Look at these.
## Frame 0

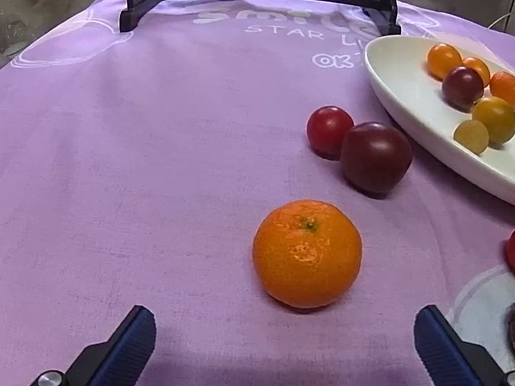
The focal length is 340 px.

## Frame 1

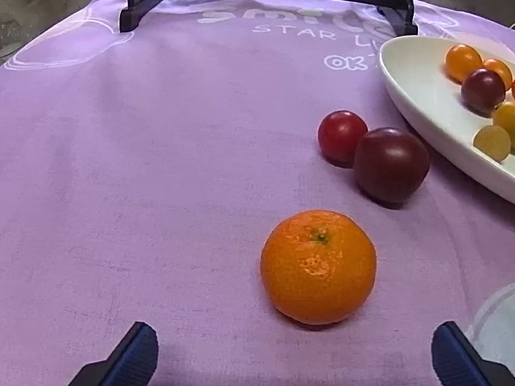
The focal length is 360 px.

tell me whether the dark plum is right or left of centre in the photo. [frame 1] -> right
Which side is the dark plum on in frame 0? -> right
